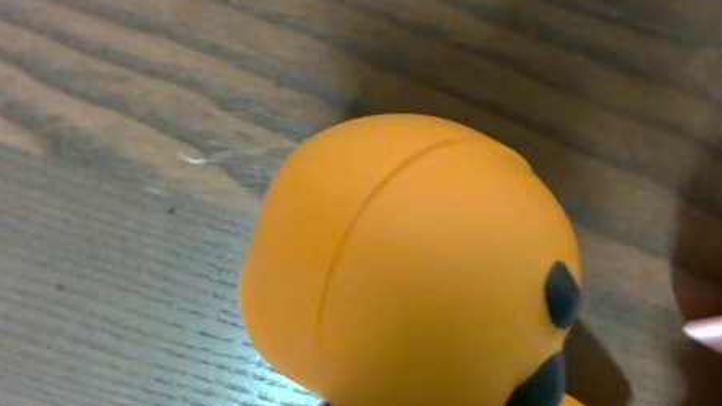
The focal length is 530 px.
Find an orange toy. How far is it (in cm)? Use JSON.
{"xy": [411, 274], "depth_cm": 7.3}
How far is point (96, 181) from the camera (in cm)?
13.4
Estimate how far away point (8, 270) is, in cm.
13.8
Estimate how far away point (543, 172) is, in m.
0.133
